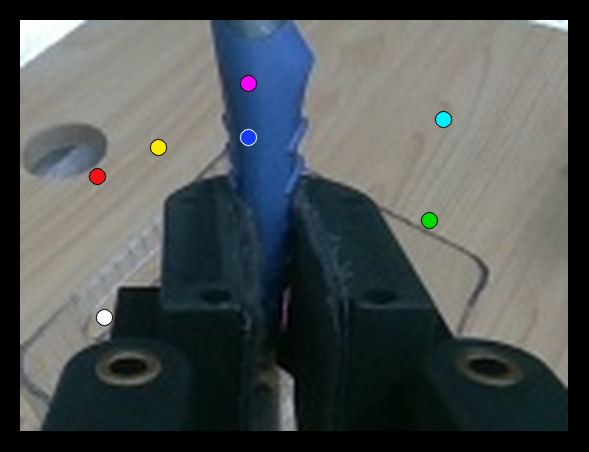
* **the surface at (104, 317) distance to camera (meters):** 0.228
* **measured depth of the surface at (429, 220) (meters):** 0.400
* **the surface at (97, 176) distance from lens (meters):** 0.423
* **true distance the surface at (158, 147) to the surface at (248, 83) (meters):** 0.352
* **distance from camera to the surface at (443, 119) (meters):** 0.455
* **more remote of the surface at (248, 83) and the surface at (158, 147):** surface at (158, 147)
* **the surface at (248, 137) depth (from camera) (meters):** 0.100
